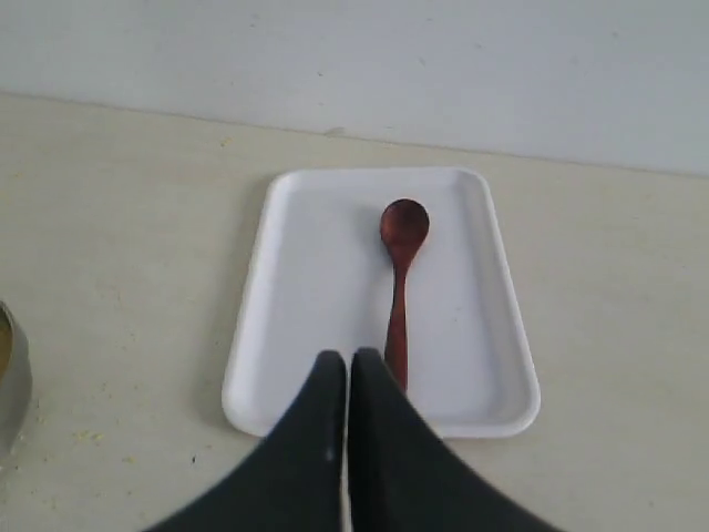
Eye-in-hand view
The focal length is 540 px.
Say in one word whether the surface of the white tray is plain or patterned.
Plain

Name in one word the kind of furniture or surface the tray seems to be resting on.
Table

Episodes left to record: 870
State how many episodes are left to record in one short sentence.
There are 870 episodes left to record.

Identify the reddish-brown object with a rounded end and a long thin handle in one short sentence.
It is a wooden spoon.

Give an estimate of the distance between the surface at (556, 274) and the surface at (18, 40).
0.595m

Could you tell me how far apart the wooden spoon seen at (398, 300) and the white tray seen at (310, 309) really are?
0.066m

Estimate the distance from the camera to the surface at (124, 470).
0.329m

